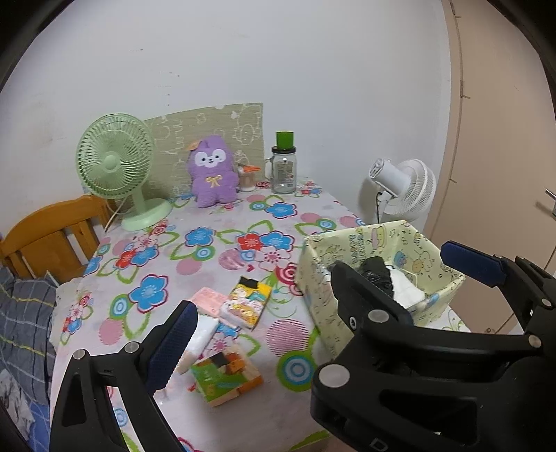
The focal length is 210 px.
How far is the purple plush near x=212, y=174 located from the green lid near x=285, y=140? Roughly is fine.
about 223 mm
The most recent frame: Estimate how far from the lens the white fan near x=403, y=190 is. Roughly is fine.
about 716 mm
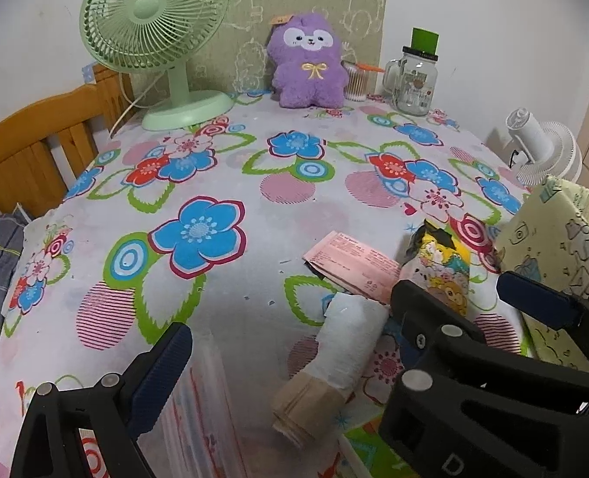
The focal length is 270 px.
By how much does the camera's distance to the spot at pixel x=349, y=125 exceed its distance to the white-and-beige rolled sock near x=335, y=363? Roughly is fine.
about 257 mm
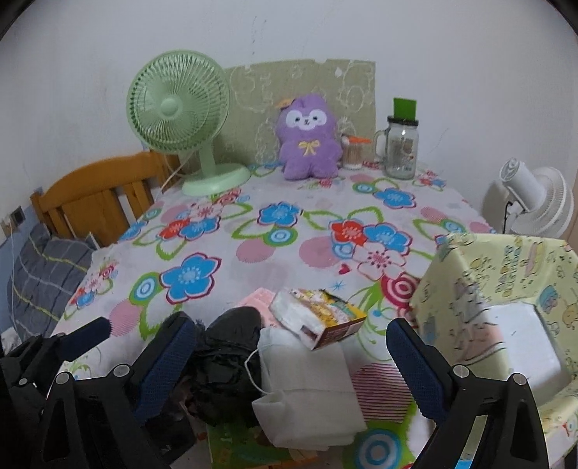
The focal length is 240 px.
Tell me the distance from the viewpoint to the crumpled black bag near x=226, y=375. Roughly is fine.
about 120 mm
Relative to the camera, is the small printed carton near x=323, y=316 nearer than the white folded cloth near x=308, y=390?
no
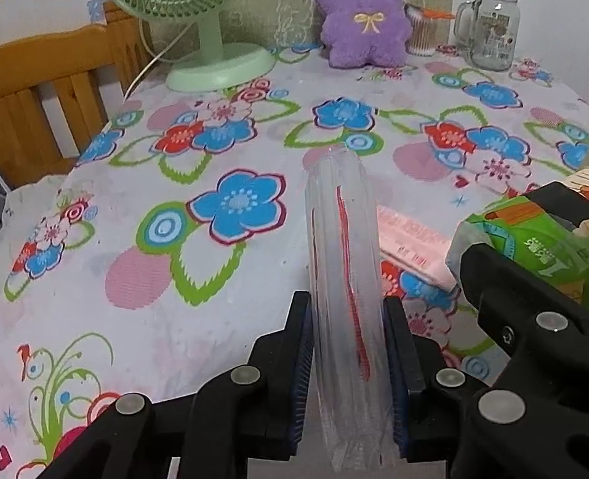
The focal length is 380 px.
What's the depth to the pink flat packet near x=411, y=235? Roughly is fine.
about 257 mm
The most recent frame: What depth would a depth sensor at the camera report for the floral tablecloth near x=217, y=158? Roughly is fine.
about 364 mm
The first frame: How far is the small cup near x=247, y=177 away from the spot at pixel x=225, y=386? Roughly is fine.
about 569 mm
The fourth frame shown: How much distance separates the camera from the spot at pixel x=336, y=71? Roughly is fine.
about 507 mm
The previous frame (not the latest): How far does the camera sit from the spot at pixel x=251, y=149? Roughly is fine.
about 621 mm
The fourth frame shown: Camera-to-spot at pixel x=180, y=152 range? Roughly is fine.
about 381 mm
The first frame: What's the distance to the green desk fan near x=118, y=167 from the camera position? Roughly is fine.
about 355 mm
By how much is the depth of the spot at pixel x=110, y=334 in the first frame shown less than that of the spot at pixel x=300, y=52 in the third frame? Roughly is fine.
227 mm
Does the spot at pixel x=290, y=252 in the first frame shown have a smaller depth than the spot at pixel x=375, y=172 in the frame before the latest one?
yes
